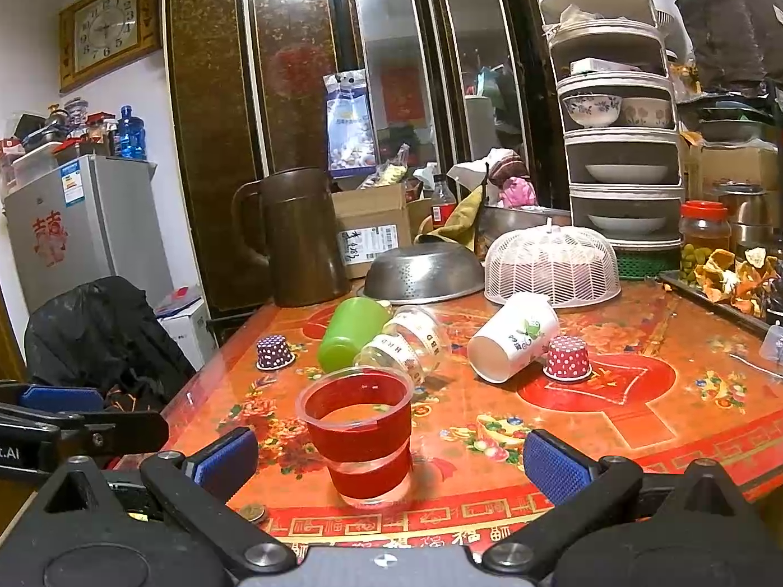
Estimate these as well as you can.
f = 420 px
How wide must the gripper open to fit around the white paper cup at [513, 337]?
2.5 inches.

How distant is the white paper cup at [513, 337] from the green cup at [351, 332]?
6.2 inches.

